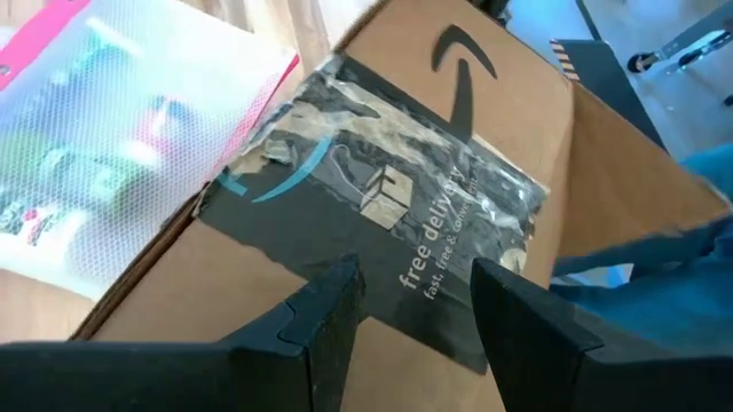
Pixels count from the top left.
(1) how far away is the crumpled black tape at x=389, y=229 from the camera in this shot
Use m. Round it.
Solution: Its depth is about 0.12 m.
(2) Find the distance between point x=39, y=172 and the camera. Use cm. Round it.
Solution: Depth: 30 cm.
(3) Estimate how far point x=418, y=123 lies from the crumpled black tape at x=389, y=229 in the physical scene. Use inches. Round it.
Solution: approx 2 in
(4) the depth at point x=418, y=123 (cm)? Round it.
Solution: Roughly 14 cm.
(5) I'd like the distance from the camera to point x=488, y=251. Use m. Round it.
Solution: About 0.13 m from the camera.
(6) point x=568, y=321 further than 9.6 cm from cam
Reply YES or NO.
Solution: NO
